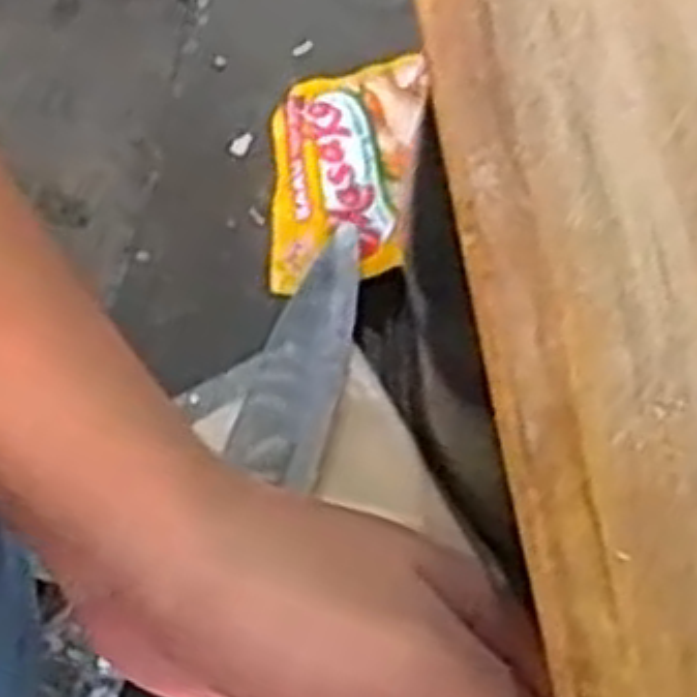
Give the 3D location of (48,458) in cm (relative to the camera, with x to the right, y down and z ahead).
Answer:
(-6.7, 2.4, 32.3)

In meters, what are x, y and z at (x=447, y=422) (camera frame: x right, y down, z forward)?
(0.031, 0.023, 0.442)

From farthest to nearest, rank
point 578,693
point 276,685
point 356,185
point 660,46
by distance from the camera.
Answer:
point 356,185
point 660,46
point 276,685
point 578,693

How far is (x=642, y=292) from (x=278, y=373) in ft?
0.612

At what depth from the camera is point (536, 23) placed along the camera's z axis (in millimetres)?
361

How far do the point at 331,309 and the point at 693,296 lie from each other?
186 mm

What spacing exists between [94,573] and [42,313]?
6.1cm

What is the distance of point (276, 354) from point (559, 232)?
0.176 meters

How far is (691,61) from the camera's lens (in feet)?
1.169

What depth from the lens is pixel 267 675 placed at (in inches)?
12.73

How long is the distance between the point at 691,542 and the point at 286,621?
90 mm

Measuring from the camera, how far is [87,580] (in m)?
0.336

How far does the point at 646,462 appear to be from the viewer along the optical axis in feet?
1.025

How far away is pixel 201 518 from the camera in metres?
0.322

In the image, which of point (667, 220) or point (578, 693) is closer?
point (578, 693)

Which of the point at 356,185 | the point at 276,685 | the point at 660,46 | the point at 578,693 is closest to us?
the point at 578,693

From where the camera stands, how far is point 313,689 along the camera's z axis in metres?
0.321

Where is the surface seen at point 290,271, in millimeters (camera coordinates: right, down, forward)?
(-21, -28, 514)

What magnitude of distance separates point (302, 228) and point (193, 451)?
0.199 metres

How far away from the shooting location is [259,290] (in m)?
0.517

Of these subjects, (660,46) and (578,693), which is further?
(660,46)

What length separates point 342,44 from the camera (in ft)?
1.830

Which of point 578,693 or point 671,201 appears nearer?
point 578,693
